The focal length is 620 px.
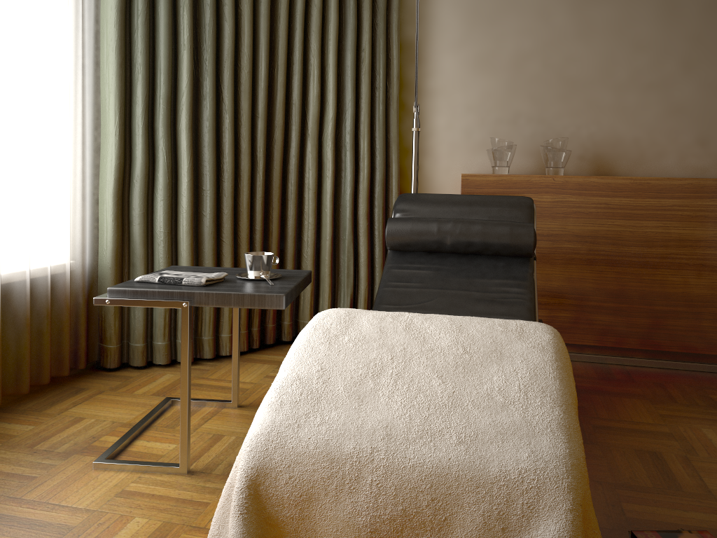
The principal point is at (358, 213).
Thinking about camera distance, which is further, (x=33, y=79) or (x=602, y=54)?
(x=602, y=54)

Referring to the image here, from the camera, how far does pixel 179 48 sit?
273 centimetres

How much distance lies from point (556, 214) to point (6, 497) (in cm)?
243

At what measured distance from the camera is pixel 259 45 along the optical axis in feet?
9.66

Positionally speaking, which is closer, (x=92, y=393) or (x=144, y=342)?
(x=92, y=393)

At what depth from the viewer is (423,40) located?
353 centimetres

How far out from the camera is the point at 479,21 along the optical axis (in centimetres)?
346

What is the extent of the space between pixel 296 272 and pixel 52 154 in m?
1.10

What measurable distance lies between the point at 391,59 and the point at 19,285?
82.5 inches

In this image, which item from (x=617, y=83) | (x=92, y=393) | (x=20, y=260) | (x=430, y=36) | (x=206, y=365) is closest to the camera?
(x=20, y=260)

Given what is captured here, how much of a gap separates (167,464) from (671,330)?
2305mm

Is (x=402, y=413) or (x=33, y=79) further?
(x=33, y=79)

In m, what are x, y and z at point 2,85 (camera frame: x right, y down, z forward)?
(-1.24, -0.45, 2.16)

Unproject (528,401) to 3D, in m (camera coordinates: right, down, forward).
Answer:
(0.32, 0.36, 1.17)

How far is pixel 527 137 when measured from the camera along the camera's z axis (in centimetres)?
342

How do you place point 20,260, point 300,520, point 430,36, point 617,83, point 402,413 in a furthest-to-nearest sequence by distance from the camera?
point 430,36 → point 617,83 → point 20,260 → point 402,413 → point 300,520

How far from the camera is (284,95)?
304 centimetres

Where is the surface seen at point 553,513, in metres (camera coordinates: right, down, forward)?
(0.31, 0.48, 0.99)

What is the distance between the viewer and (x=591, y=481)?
176 centimetres

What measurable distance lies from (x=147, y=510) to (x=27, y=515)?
0.28 metres

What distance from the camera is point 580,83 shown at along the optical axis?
3.35 metres

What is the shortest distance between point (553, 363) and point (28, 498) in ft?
4.48

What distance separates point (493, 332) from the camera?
139cm
